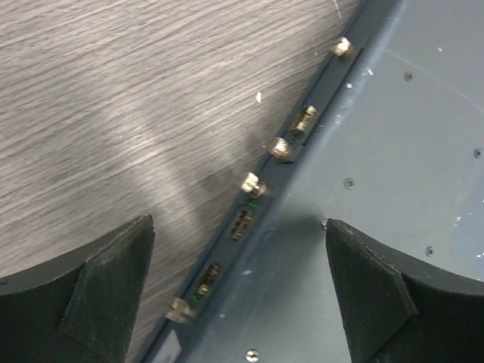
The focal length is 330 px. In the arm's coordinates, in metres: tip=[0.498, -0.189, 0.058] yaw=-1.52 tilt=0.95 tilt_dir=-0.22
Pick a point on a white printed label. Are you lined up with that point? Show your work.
White printed label: at (172, 344)
Where the gripper would land if lowered vertically: (230, 220)
Offset right in the picture ≈ -0.029 m
Offset up in the picture ≈ -0.053 m
Picture right, in the arm's axes = (cos(yaw), sin(yaw)) = (cos(-1.52), sin(-1.52)) = (0.051, -0.999)
Picture up, in the arm's axes = (-sin(yaw), cos(yaw)) = (0.999, 0.051)
Move = offset right × picture right + offset up × picture up = -0.029 × (0.051, -0.999) + (-0.053) × (0.999, 0.051) = (-0.054, 0.026) m
Goal = tip + move = (0.498, -0.189) + (-0.054, 0.026) = (0.444, -0.163) m
Length of the move = √((-0.054)² + 0.026²) = 0.060 m
Lined up (within 0.02 m)? 0.060 ≥ 0.02, so no
